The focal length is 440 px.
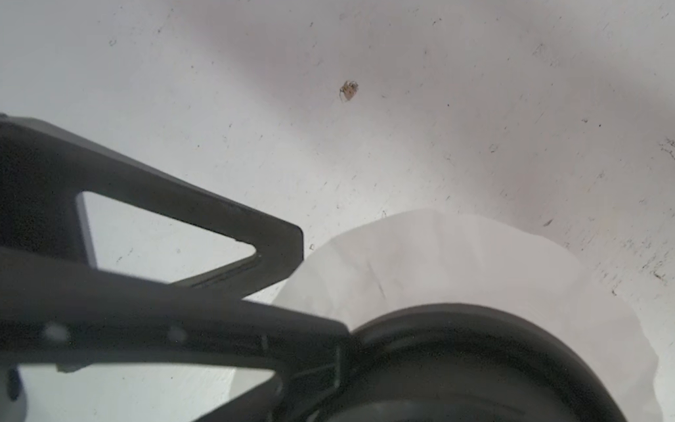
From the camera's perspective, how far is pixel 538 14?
26.0 cm

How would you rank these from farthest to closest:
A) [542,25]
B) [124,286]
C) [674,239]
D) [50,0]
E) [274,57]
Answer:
[50,0] > [274,57] > [542,25] > [674,239] > [124,286]

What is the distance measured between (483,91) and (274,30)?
0.454 ft

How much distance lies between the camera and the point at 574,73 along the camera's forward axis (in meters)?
0.25

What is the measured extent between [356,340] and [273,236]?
6.1 centimetres

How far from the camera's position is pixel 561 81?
0.831 ft

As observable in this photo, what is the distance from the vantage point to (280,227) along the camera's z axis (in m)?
0.15

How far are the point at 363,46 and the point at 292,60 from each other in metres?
0.05

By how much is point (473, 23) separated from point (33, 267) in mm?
263

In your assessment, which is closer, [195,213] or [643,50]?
[195,213]

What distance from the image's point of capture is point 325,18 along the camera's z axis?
0.29m

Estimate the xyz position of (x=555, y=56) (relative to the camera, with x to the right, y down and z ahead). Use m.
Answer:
(0.130, -0.085, 0.255)

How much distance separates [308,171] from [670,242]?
0.22 m

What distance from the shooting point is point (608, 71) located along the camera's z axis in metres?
0.25

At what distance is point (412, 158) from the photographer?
0.27m

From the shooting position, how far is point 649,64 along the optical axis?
9.48 inches

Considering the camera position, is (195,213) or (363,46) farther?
(363,46)

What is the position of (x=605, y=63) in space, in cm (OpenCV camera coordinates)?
(15.7, -8.0, 24.8)

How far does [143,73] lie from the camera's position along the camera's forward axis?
0.33 m

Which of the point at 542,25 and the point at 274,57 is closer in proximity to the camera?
the point at 542,25

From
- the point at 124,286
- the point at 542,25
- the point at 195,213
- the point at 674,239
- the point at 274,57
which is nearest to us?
the point at 124,286

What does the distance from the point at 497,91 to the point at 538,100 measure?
24mm

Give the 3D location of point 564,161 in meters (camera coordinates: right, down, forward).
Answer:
(0.135, -0.027, 0.249)
